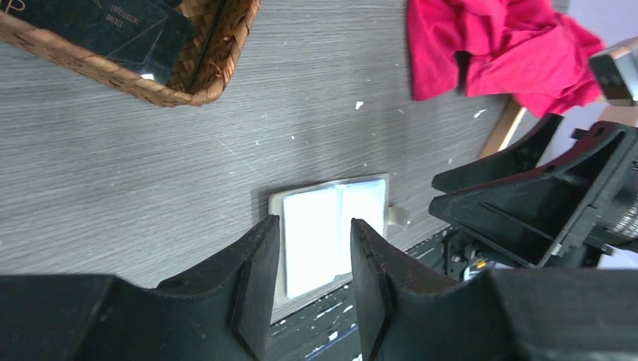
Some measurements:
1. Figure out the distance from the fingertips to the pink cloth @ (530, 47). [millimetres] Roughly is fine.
368 millimeters
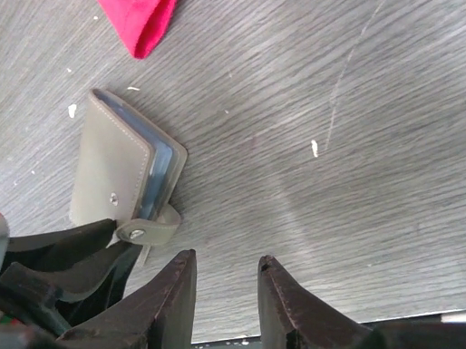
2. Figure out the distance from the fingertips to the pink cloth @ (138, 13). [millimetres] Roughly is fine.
141 millimeters
